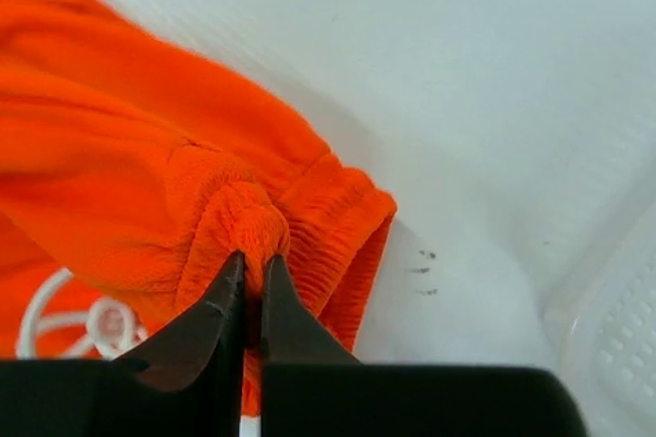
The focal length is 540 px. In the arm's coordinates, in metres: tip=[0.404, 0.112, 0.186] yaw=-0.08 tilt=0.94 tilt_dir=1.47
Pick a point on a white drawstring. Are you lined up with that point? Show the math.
White drawstring: pixel (112, 327)
Going straight down, the gripper lands at: (262, 248)
Gap right in the picture ~ -0.076 m
Gap up in the picture ~ -0.039 m
Picture right, in the arm's axes = (cos(yaw), sin(yaw)) = (cos(-0.08), sin(-0.08)) = (0.997, -0.080)
Picture up, in the arm's axes = (-sin(yaw), cos(yaw)) = (0.080, 0.997)
Move = gap right * picture right + gap up * picture up = -0.076 * (0.997, -0.080) + (-0.039) * (0.080, 0.997) = (-0.079, -0.033) m
Target = tip + move = (0.404, 0.112) + (-0.079, -0.033) = (0.325, 0.079) m
Length of the move = sqrt((-0.079)**2 + (-0.033)**2) = 0.086 m
Lined up (within 0.02 m)? 0.086 >= 0.02, so no
